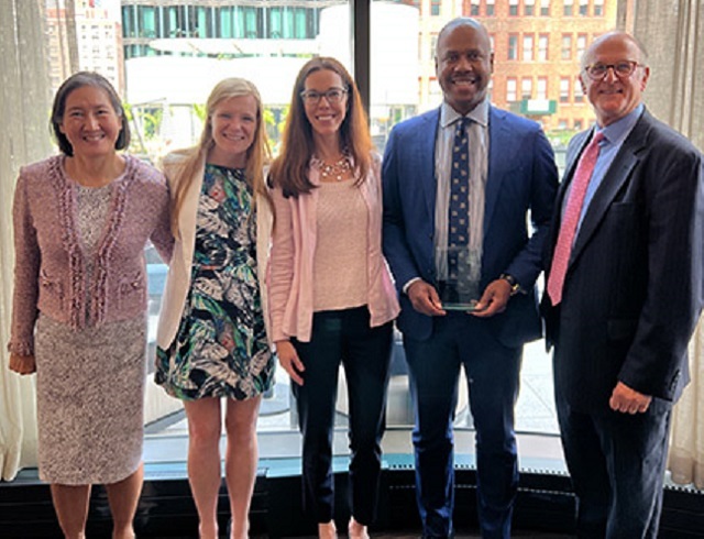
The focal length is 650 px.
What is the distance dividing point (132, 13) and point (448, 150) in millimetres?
1296

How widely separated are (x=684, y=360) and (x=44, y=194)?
5.67 feet

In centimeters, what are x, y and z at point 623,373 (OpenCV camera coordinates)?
(64, 25, 153)

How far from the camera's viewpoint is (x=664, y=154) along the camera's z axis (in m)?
1.48

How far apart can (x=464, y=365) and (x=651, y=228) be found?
679 mm

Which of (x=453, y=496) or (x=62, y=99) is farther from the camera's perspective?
(x=453, y=496)

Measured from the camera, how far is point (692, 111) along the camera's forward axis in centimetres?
205

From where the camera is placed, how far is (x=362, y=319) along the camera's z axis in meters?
1.90

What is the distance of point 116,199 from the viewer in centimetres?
179

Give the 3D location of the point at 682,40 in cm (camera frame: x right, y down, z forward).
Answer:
(104, -72, 204)

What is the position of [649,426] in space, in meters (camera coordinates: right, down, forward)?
(0.72, 0.38, 1.57)

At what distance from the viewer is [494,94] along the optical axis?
244 centimetres

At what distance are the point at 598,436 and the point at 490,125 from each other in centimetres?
90

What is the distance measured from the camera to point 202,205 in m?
1.84

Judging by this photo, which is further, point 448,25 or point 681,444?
point 681,444

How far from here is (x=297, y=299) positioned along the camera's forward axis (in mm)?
1865

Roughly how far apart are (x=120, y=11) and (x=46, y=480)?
1.59 m

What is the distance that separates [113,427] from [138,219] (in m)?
0.60

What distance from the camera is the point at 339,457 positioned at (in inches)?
97.6

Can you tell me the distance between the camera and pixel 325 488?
2.01 meters

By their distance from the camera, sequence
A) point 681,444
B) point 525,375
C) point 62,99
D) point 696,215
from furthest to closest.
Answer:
point 525,375, point 681,444, point 62,99, point 696,215

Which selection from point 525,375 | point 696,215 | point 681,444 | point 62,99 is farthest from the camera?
point 525,375

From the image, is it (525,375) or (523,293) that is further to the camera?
(525,375)
